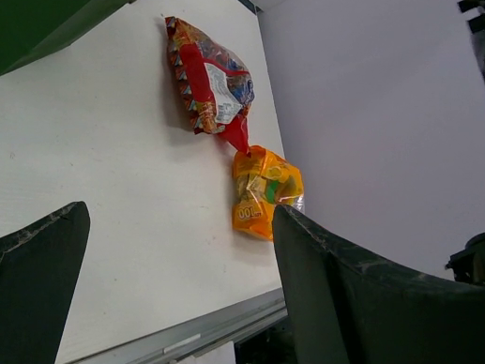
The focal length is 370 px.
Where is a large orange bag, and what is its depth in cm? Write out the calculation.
Pixel: (266, 188)
Opposite edges: (267, 150), (267, 239)
Apparent size = 239 - 150 = 89 px
Actual size ≈ 15.6 cm
Depth = focal length · actual size / apparent size = 370 · 15.6 / 89 = 64.9 cm
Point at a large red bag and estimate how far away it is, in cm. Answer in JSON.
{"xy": [209, 92], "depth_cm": 53.9}
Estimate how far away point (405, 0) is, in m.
0.798
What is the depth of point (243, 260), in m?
0.640
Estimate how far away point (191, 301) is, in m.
0.512
